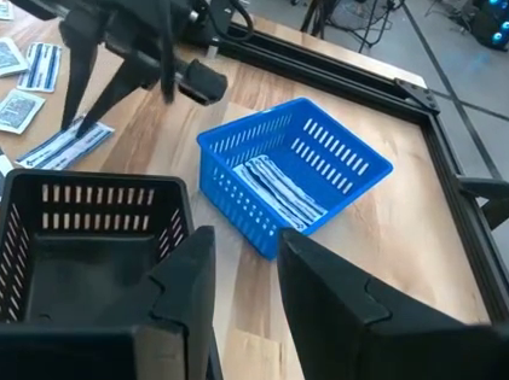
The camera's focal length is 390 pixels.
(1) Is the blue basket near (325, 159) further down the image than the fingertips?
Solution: No.
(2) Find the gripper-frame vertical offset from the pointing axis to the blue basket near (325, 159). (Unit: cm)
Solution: 6.9 down
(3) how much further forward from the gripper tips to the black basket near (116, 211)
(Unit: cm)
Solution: 15.4
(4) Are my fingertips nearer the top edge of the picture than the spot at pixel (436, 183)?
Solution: No.
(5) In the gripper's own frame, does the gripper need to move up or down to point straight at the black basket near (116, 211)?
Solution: down
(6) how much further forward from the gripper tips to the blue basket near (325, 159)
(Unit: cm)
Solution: 28.1
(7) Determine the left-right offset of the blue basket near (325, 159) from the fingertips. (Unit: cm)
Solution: 10.6 right
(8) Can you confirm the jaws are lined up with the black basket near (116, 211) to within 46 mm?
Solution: No.
